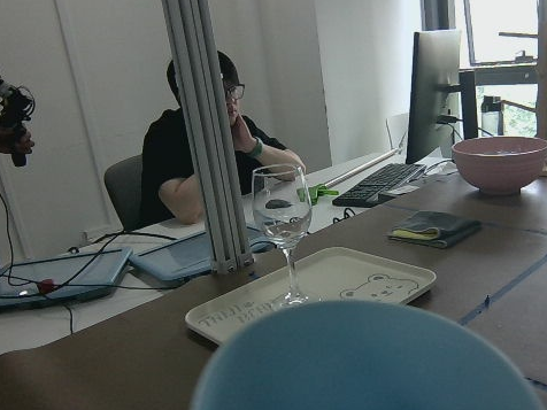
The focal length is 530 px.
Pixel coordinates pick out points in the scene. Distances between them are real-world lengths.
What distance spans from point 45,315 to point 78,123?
172.8 centimetres

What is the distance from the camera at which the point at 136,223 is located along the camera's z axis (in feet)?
5.938

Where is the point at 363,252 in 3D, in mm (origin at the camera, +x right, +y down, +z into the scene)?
(152, 80, 893)

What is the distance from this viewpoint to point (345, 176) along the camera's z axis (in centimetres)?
177.9

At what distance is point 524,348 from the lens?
0.569 meters

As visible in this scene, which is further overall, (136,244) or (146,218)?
(146,218)

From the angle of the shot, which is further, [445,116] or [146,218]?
[146,218]

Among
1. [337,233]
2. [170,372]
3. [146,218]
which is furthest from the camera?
[146,218]

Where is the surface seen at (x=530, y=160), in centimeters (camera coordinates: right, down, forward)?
(51.3, -9.0, 103.8)

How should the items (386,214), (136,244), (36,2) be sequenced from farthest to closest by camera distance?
1. (36,2)
2. (136,244)
3. (386,214)

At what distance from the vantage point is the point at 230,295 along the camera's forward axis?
77.1 centimetres

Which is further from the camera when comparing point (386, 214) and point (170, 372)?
point (386, 214)

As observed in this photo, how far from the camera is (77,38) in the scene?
2550 millimetres

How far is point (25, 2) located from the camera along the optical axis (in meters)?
2.394

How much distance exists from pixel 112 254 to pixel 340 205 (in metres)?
0.616

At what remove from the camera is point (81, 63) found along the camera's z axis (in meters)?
2.574

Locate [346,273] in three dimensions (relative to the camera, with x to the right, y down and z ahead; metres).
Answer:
(0.112, 0.106, 0.815)

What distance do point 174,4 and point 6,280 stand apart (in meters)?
0.740

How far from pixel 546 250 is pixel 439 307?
24.7cm

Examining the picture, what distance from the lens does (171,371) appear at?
0.624 meters

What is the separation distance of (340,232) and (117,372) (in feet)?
1.632

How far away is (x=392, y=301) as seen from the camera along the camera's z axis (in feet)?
2.348

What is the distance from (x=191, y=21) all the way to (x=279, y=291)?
16.15 inches
